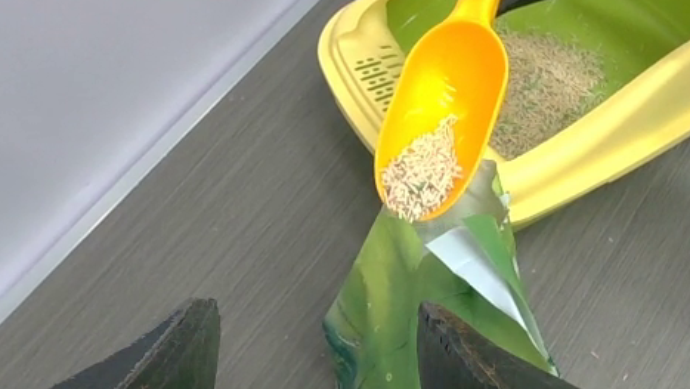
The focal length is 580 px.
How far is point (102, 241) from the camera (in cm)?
58.0
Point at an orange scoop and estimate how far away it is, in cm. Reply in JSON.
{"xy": [454, 74], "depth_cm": 33.3}
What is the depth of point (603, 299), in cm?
48.0
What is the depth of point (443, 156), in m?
0.308
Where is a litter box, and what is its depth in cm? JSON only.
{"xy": [684, 8], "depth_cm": 54.3}
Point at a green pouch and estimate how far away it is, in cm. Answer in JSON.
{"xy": [378, 333], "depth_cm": 30.3}
